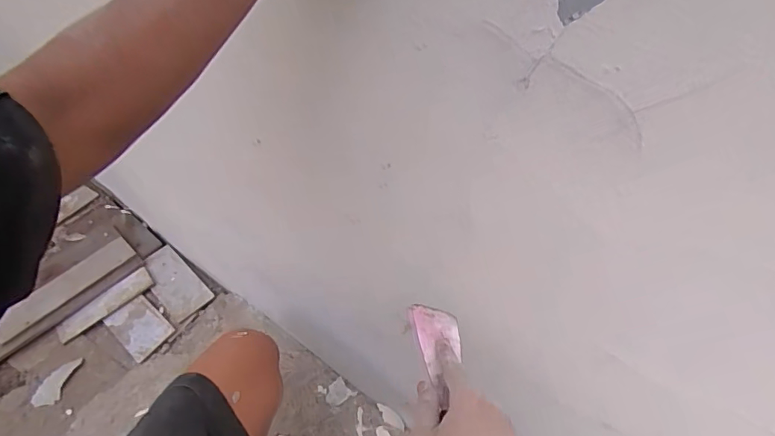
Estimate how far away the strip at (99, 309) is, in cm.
96.2
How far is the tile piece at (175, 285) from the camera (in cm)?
98.2
